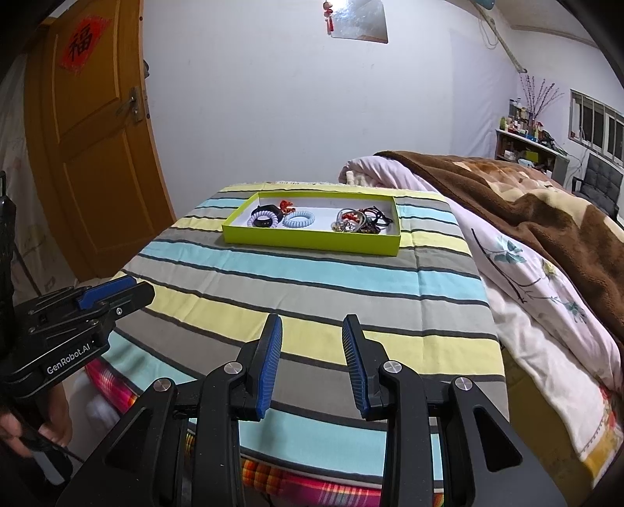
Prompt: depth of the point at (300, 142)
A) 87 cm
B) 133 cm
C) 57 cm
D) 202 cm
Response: B

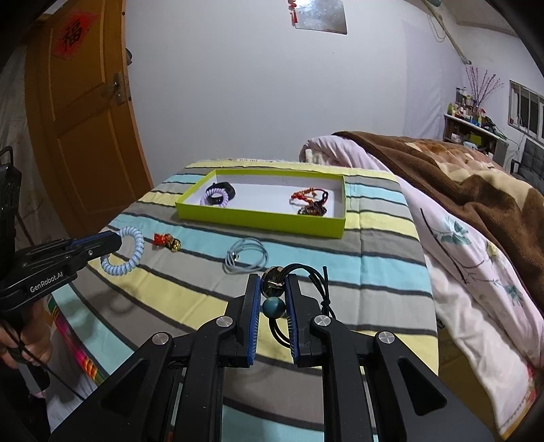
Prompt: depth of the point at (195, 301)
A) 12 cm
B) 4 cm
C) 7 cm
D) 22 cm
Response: D

